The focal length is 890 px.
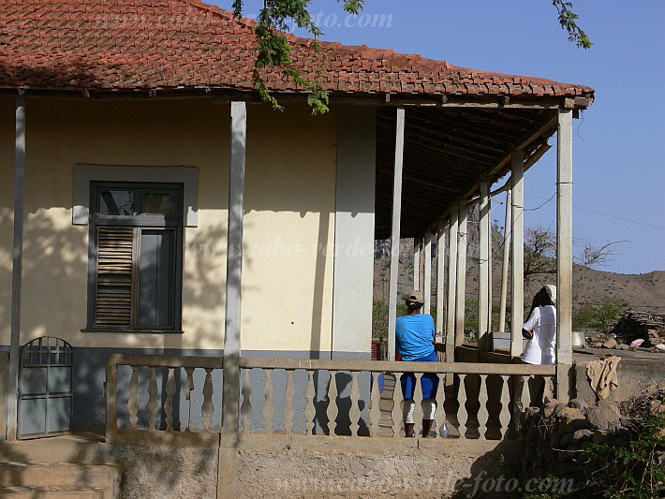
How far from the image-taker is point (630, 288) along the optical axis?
177 ft

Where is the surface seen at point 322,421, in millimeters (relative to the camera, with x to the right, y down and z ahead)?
(-108, 1901, 9820)

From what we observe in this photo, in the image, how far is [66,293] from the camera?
399 inches

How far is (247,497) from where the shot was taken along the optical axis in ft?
29.3

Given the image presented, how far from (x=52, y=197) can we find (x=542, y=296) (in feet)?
18.5

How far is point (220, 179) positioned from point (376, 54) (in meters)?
2.26

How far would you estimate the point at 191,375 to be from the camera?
8.98 metres

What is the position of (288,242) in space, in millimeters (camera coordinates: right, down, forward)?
(-497, -86, 10164)

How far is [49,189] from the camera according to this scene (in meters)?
10.2

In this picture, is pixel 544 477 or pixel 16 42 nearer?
pixel 544 477

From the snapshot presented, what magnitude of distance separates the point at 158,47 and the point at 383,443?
16.4 ft

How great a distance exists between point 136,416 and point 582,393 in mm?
4496

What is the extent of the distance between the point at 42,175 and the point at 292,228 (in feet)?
9.63

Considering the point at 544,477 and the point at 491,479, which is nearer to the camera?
the point at 544,477

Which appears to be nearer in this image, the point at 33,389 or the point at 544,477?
the point at 544,477

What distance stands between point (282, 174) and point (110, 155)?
6.54 ft

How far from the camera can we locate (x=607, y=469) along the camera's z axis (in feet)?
20.2

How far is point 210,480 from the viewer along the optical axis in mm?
8953

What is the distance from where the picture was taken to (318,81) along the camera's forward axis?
891 centimetres

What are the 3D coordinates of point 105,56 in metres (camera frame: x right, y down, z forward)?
(-2.48, -2.10, 9.71)

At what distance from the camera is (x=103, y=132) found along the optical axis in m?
10.3
